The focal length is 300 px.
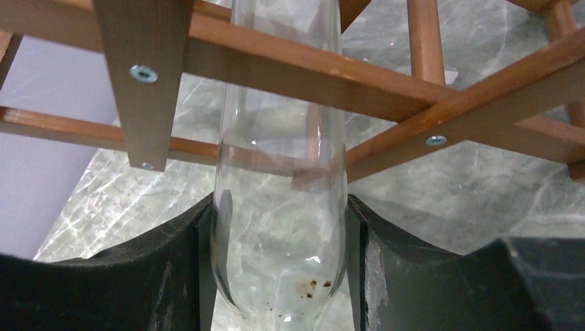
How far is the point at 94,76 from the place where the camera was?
13.42 inches

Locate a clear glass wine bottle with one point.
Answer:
[280, 207]

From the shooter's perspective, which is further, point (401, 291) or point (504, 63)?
point (504, 63)

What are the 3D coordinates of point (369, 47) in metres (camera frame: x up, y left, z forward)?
(0.094, -0.058, 0.241)

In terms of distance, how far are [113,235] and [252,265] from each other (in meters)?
0.247

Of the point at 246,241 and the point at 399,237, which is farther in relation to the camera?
the point at 246,241

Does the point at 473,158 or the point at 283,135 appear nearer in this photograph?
the point at 283,135

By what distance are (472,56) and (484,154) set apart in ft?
0.238

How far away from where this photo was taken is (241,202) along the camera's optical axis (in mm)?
113

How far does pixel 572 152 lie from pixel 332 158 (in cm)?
12.1

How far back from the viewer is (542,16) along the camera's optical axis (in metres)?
0.191

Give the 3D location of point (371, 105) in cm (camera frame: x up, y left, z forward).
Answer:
(2.2, -2.8, 11.4)

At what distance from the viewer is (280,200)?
113 mm

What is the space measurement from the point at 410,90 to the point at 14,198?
0.408 meters

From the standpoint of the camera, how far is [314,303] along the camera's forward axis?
109 millimetres

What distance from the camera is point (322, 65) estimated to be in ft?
0.318

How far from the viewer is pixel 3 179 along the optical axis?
30.5 cm

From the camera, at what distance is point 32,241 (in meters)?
0.339
